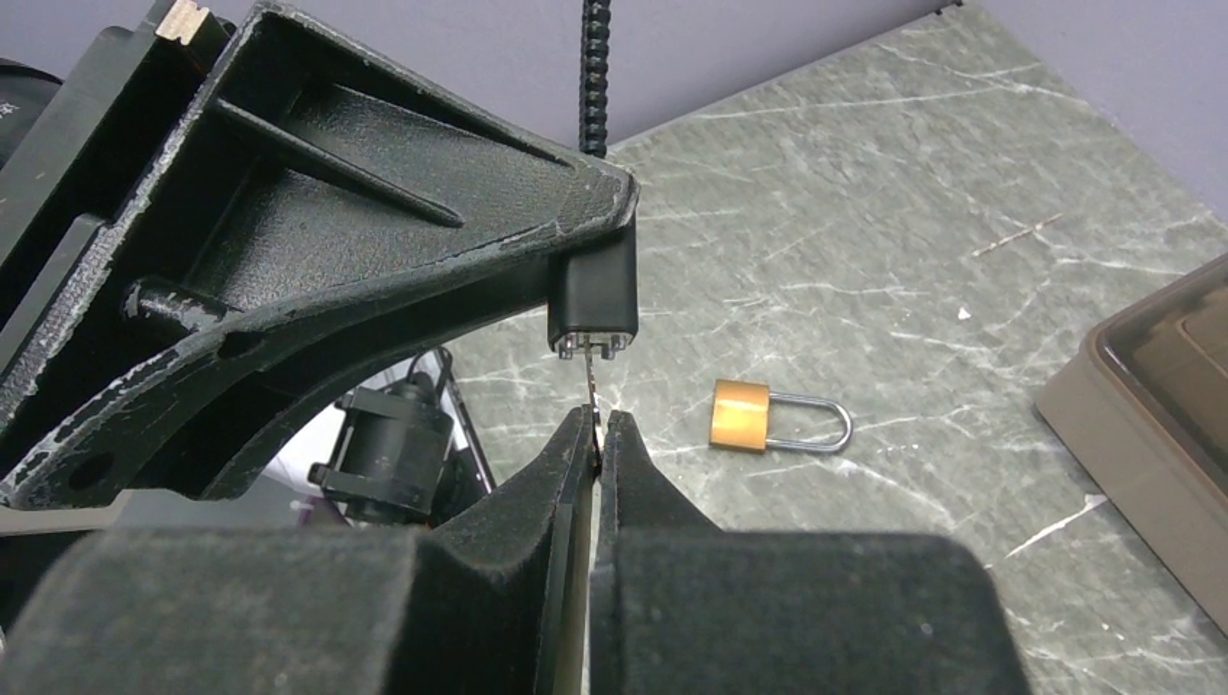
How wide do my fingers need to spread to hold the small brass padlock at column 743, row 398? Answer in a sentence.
To fit around the small brass padlock at column 743, row 398, the fingers should spread 4.7 cm.
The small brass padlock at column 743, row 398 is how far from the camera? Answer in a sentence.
The small brass padlock at column 743, row 398 lies at roughly 51.9 cm from the camera.
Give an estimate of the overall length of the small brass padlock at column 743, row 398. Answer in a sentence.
Physically, the small brass padlock at column 743, row 398 is about 11.8 cm in length.
